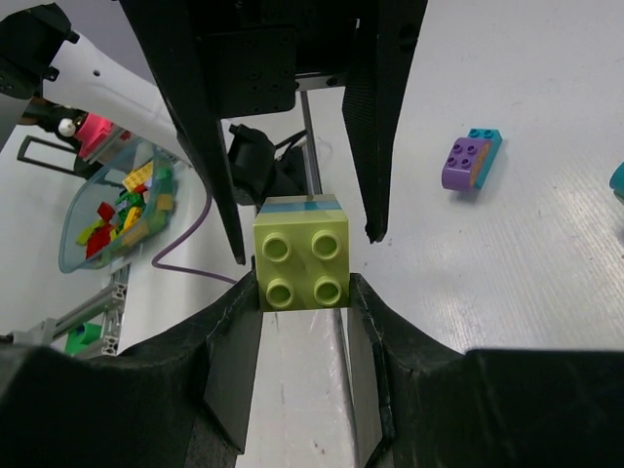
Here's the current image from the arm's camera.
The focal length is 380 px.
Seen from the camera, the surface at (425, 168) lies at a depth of 47.3 cm.
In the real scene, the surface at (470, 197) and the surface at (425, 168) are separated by 7.5 cm, point to point.
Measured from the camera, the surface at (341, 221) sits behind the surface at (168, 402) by 7.1 cm.
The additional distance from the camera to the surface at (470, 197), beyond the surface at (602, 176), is 7.3 cm.
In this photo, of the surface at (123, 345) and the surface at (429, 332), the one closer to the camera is the surface at (429, 332).
